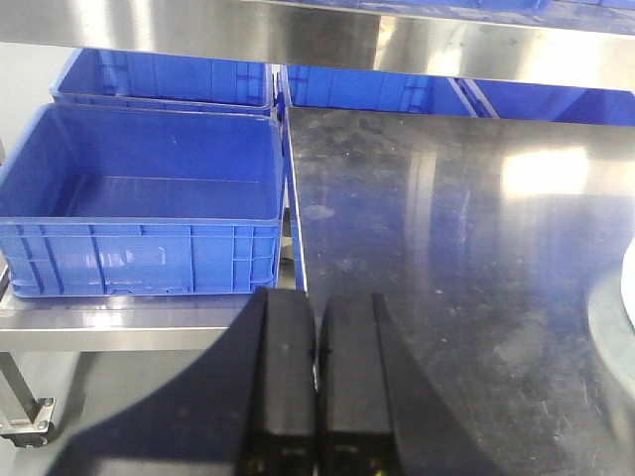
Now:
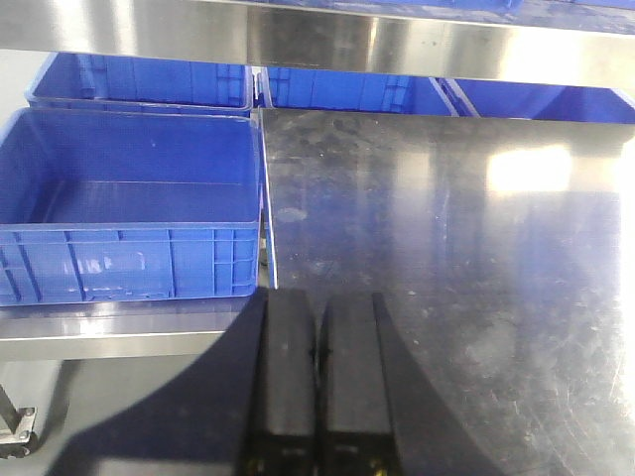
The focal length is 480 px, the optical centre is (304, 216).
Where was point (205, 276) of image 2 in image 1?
[224, 272]
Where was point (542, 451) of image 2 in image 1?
[571, 451]
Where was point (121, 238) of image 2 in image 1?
[143, 233]
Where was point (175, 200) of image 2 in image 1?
[194, 197]
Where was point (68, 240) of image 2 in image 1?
[92, 234]
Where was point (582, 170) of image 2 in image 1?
[608, 173]
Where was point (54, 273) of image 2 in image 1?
[76, 265]
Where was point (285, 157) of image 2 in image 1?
[311, 155]
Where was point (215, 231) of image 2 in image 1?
[235, 228]
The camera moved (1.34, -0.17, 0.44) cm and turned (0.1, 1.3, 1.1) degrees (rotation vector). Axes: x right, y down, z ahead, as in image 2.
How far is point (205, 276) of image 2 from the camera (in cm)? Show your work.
Same point in image 1: (224, 272)
Lens distortion: small
Without the rotation = (224, 272) rotated by (-0.1, -1.3, -1.1) degrees = (214, 275)
Shift in x = 214 − 205 = 9 px, too small to triangulate
Depth by eye ≈ 80.0 cm
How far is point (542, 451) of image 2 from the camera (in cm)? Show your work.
Same point in image 1: (571, 451)
Lens distortion: small
Without the rotation = (571, 451) rotated by (-0.1, -1.3, -1.1) degrees = (562, 444)
Shift in x = 562 − 542 = 20 px
Pixels from centre = 562 − 304 = 258 px
Depth = (focal length × move right − pixels from centre × move ahead) / shift = (480 × 1.34 − 258 × 0.44) / 20 = (643.2 − 113.52) / 20 = 529.68 / 20 = 26.5 cm
